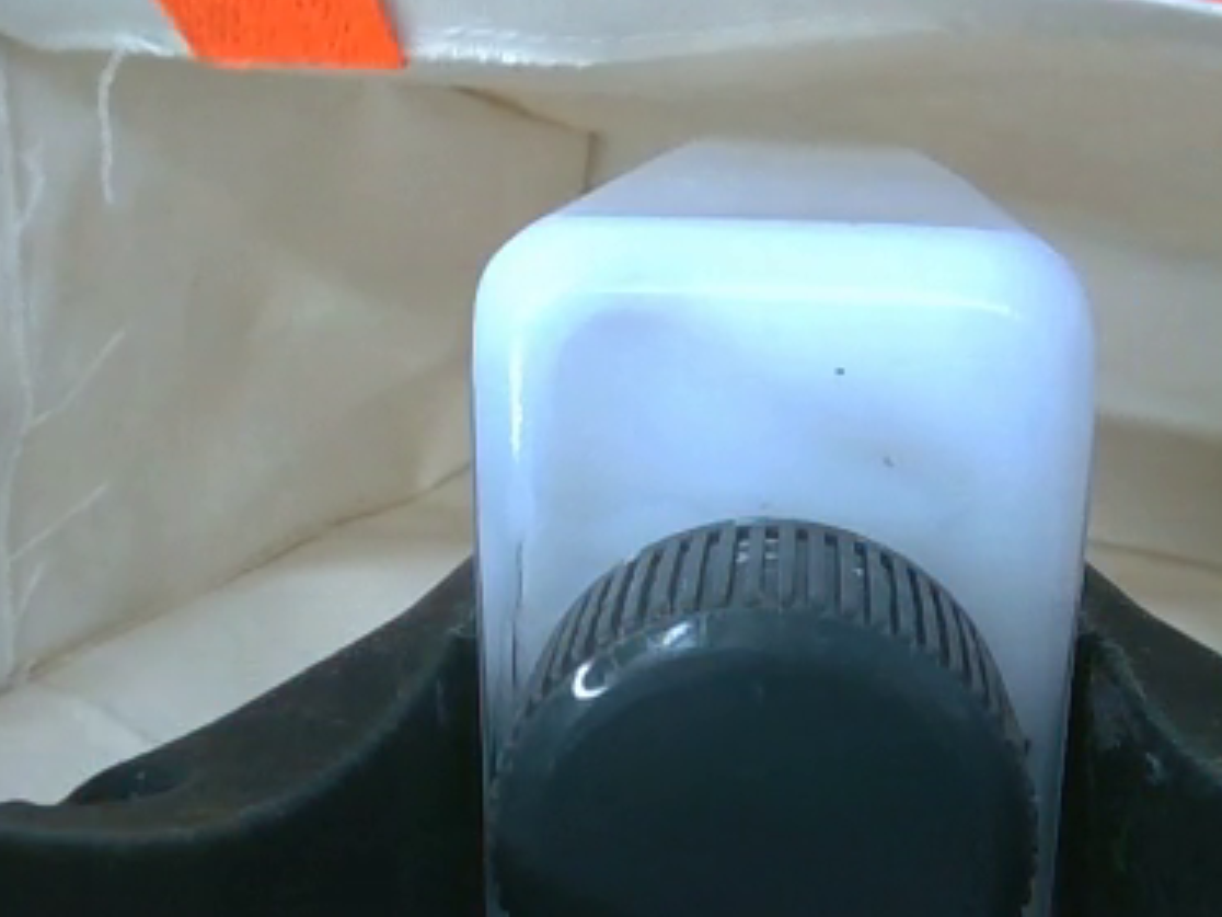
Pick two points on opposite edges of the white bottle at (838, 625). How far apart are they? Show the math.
Physical span ≈ 4.5 cm
Endpoints: (484, 618), (1072, 631)
Span in pixels = √((1072 − 484)² + (631 − 618)²) = 588 px
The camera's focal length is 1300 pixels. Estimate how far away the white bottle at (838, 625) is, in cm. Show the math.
Distance = focal length × physical span ÷ span in pixels = 1300 × 4.5 ÷ 588 = 9.9 cm
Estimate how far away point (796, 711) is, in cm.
8.1
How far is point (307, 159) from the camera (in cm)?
28.8
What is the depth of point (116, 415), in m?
0.255
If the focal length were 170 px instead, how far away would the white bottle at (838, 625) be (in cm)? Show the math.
Distance = focal length × physical span ÷ span in pixels = 170 × 4.5 ÷ 588 = 1.3 cm
